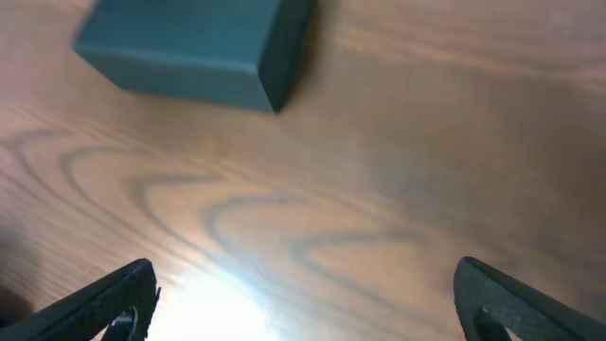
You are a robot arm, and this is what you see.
The spot at pixel (238, 139) or the container at (190, 43), which one's closer? the container at (190, 43)
Which of these two is further from the camera: the spot at pixel (465, 281), the spot at pixel (357, 286)? the spot at pixel (357, 286)
From where this photo was taken, how far away is the spot at pixel (325, 61) (cm)? Roughly is fine. Spell it out. thirty-five centimetres
The spot at pixel (357, 286) to the container at (190, 43), how far (cm)? Roughly is fine. Spell it out. twenty-six centimetres
how far away is the spot at pixel (563, 157) from the camera in this shot
Measure in cm. Roughly is fine. Spell it out. twenty-seven centimetres
How distant is the spot at pixel (325, 61) from the spot at pixel (465, 281) (cm)? Roughly is fine. Spell it out. thirty centimetres
The spot at pixel (110, 152): more than 20 centimetres from the lens or not? yes
